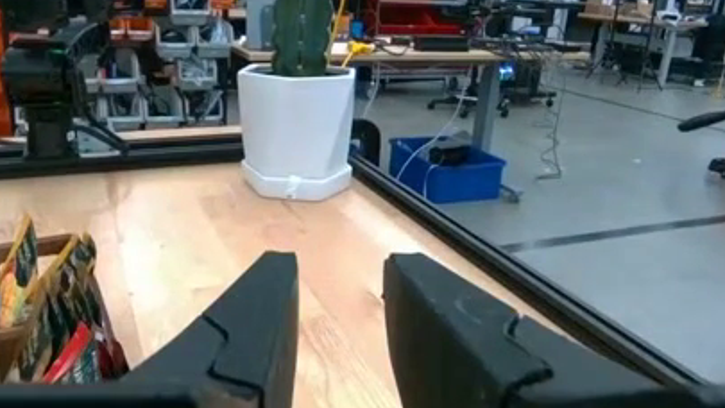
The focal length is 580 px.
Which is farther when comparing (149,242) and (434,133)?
(434,133)

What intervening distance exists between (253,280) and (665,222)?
328.0 centimetres

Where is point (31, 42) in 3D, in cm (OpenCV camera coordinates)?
(-37.8, -18.4, 60.0)

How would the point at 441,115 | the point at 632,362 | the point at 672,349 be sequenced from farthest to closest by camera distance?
the point at 441,115
the point at 672,349
the point at 632,362

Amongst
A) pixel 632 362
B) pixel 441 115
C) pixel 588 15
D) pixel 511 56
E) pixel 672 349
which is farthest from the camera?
pixel 588 15

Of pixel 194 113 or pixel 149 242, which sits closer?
pixel 149 242

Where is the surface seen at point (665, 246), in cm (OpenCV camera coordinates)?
(131.7, 17.9, 274.6)

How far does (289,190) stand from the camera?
64.2 centimetres

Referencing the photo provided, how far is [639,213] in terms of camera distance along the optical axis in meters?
3.093

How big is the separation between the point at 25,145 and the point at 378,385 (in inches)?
23.08

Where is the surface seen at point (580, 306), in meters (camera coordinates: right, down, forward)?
(0.160, 0.076, 0.461)

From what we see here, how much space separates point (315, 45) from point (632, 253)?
2384 millimetres

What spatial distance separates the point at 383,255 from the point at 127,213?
26.6 cm

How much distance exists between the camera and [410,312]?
0.090 metres

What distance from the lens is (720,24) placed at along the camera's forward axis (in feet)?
18.532

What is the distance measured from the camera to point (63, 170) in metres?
0.662

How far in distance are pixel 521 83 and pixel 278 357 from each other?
5.369 metres

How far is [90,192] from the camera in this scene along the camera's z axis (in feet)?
2.040

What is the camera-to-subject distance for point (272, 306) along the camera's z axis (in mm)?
77

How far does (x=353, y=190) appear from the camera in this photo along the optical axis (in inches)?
27.57

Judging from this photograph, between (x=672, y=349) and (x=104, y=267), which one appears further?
(x=672, y=349)

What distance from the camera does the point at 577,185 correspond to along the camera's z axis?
343.6cm

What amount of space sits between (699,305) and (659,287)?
0.462 ft
